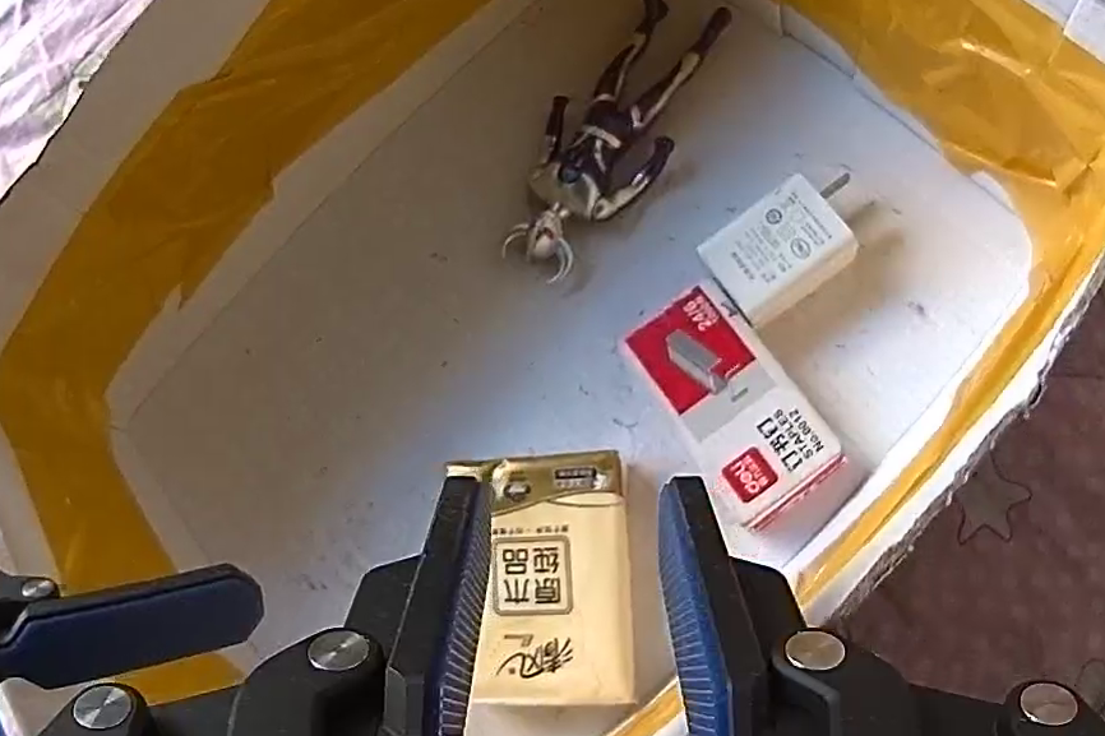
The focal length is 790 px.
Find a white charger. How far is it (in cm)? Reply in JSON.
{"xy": [790, 242], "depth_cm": 23.5}
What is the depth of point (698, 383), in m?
0.234
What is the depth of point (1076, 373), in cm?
21.9
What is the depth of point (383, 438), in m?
0.271
